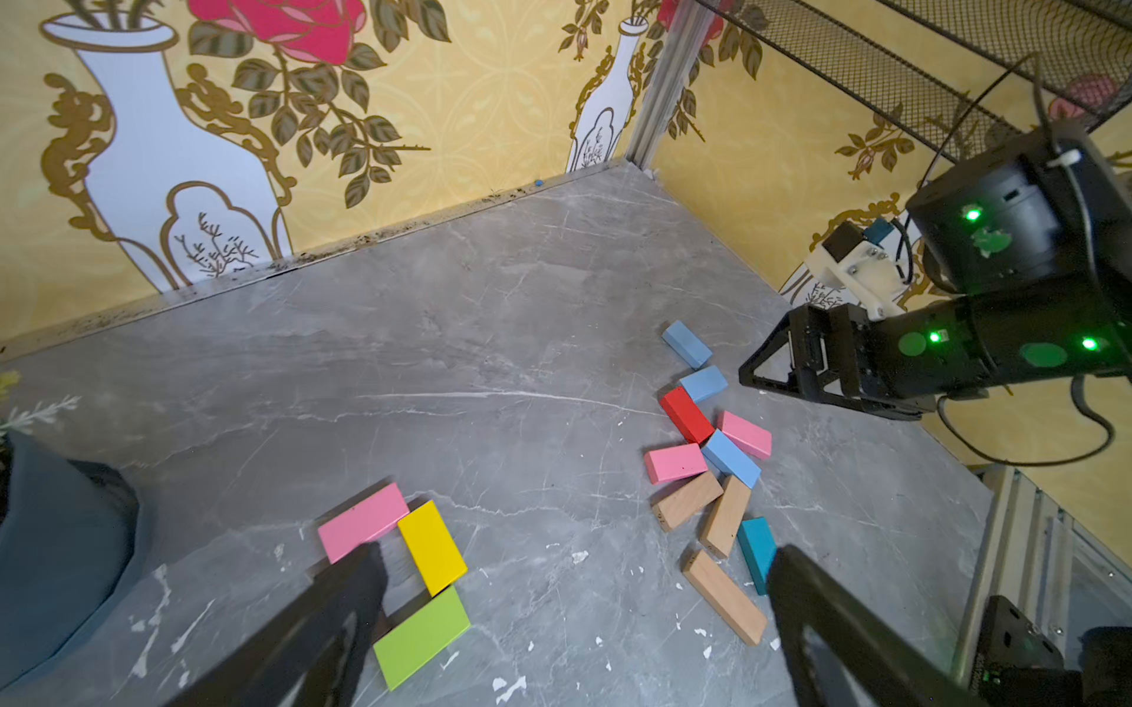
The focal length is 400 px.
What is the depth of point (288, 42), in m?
0.333
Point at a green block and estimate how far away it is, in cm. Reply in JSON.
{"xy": [421, 637], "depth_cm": 28.0}
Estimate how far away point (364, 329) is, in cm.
41.4
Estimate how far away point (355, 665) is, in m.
0.085
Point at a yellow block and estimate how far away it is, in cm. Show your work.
Position in the image: (432, 547)
Edges: (412, 511), (450, 584)
Size in pixels = √((450 - 412)² + (584 - 511)²) = 82 px
Physical size ≈ 6.1 cm
Distance = focal length · physical size / size in pixels = 400 · 6.1 / 82 = 29.8 cm
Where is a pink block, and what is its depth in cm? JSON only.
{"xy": [363, 522], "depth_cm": 30.8}
